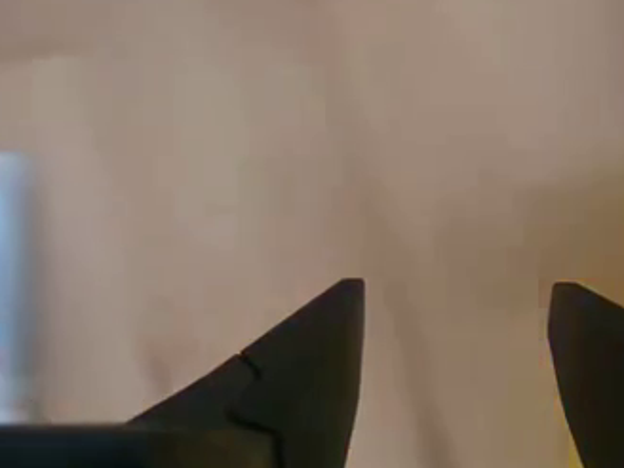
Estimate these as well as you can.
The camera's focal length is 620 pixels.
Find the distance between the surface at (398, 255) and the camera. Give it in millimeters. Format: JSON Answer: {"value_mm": 210}
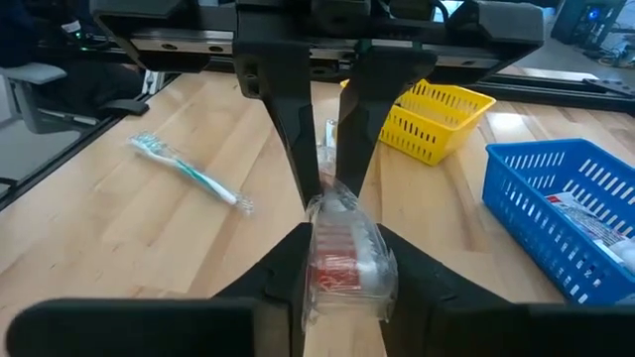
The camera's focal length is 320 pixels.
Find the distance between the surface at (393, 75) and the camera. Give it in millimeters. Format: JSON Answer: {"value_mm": 134}
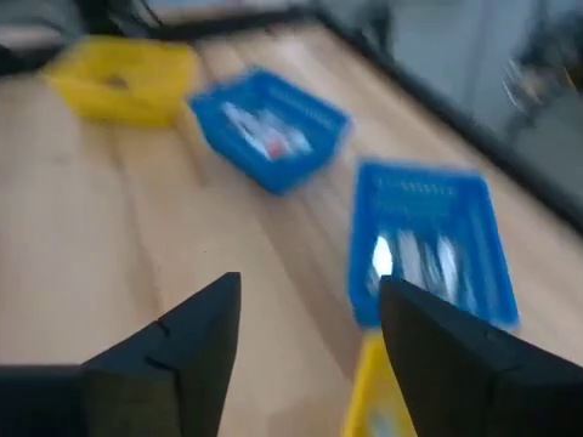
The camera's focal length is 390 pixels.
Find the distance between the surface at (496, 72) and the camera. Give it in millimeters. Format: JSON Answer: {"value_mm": 2200}
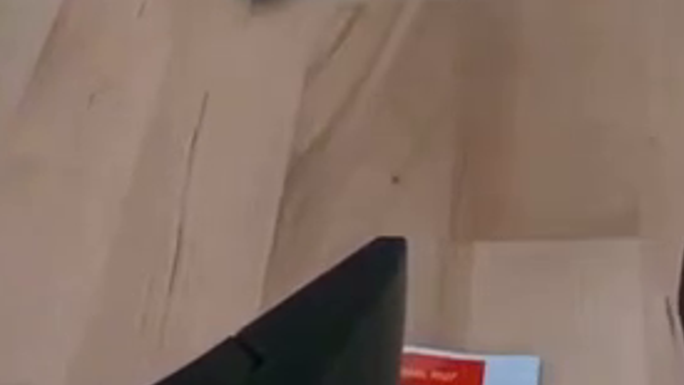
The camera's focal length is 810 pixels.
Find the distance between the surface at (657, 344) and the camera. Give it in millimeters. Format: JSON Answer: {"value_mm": 169}
